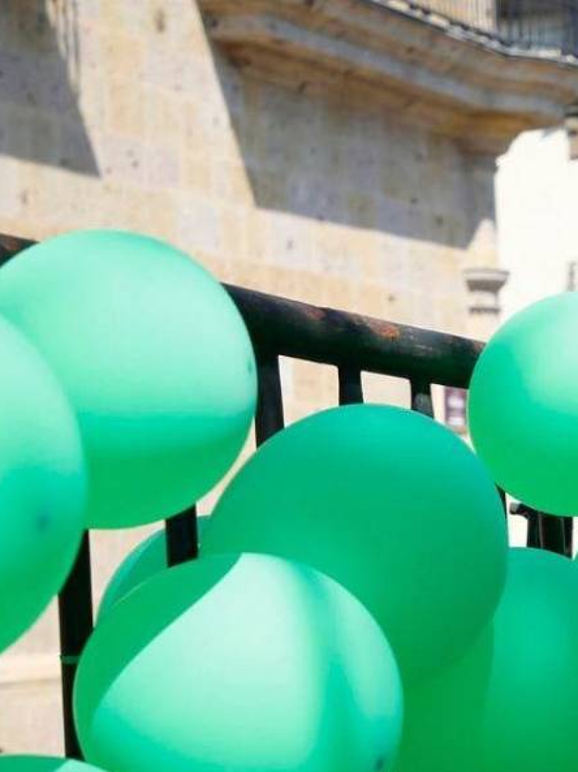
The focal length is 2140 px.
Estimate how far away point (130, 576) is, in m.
2.855
